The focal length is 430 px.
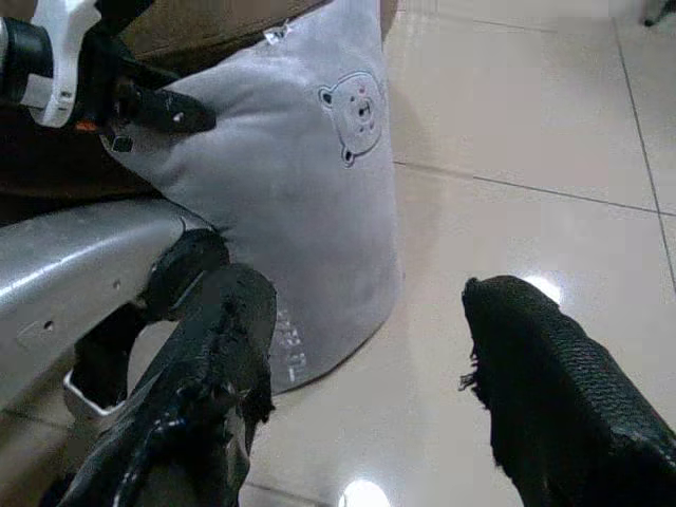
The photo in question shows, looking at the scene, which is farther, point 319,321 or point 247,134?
point 319,321

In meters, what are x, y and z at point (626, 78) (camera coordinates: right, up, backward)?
(0.632, 0.374, -0.933)

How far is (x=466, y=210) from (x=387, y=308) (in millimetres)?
249

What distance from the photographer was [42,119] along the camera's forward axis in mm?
267

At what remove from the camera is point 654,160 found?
2.664 ft

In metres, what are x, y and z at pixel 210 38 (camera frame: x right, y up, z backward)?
(-0.111, 0.187, -0.380)

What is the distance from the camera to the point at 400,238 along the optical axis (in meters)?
0.69

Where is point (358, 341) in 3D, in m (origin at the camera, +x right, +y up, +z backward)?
(0.030, -0.123, -0.580)

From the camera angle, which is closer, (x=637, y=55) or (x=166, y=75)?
(x=166, y=75)

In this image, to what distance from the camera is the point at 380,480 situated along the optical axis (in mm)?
506

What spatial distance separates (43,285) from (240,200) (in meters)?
0.17

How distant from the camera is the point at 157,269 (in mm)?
356

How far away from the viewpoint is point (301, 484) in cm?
50.1

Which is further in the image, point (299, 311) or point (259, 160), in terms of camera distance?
point (299, 311)

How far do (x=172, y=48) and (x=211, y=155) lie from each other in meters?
0.10

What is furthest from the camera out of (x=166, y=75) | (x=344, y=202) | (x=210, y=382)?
(x=344, y=202)

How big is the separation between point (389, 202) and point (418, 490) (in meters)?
0.34

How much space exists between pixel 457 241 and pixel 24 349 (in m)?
0.58

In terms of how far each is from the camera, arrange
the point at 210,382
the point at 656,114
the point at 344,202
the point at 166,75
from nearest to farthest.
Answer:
the point at 210,382, the point at 166,75, the point at 344,202, the point at 656,114

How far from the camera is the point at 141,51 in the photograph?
1.178 ft

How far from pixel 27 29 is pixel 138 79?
0.230 feet

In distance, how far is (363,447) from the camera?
0.52 m

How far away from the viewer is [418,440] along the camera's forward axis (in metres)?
0.53
